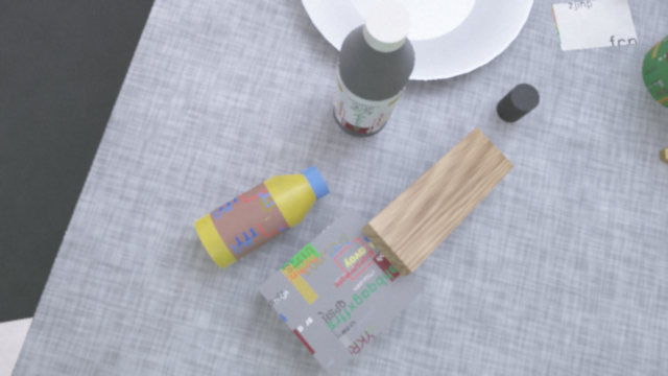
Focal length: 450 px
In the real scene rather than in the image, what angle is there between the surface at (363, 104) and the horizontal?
About 90 deg

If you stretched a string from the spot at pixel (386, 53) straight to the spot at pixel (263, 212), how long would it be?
About 16.5 centimeters

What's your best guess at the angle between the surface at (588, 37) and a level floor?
About 0 deg

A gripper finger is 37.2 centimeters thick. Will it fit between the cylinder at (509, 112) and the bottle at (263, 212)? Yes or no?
No

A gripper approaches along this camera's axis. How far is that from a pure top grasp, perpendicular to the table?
About 11 deg

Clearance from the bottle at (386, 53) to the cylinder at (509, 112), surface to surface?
About 11.0 centimeters

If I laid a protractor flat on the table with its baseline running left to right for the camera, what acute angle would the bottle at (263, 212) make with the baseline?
About 31 deg

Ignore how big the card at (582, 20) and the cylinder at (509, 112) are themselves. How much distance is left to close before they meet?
About 7.8 centimeters

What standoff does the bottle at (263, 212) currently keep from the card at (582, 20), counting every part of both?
About 29.5 centimeters

